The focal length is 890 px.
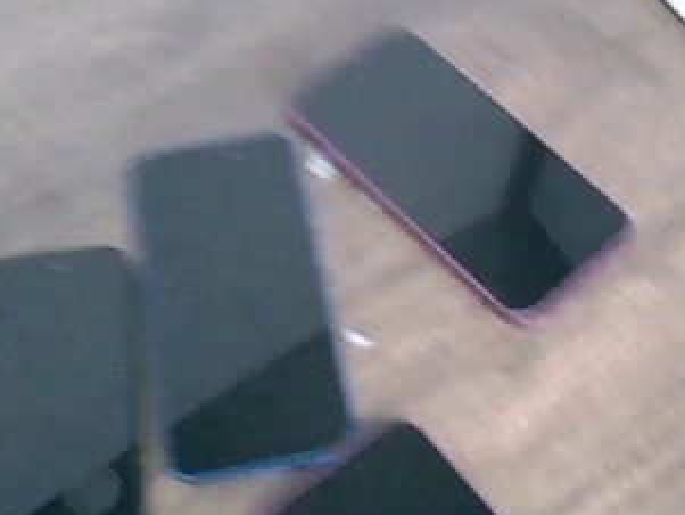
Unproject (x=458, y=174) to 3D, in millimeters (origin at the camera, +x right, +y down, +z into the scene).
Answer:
(49, -34, 384)

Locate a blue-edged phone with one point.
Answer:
[237,304]

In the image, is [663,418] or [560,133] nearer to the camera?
[663,418]

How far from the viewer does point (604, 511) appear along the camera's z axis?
1.035ft

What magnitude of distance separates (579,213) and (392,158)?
8.1 cm

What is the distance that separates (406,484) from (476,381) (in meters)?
0.052

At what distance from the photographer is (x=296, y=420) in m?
0.324

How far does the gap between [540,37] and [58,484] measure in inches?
11.64

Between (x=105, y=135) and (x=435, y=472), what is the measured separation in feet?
0.689

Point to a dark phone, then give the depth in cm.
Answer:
[48, 434], 31.9 cm

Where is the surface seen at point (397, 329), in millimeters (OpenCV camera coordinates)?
(21, 29, 353)

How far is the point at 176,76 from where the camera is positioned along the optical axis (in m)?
0.422

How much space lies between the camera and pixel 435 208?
1.230 feet

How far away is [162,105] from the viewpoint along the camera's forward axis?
413 millimetres

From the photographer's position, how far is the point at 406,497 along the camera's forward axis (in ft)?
1.022

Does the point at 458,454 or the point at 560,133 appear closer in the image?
the point at 458,454

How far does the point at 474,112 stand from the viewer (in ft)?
1.312

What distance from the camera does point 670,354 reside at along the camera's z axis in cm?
34.9

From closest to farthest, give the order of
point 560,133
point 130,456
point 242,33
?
point 130,456, point 560,133, point 242,33
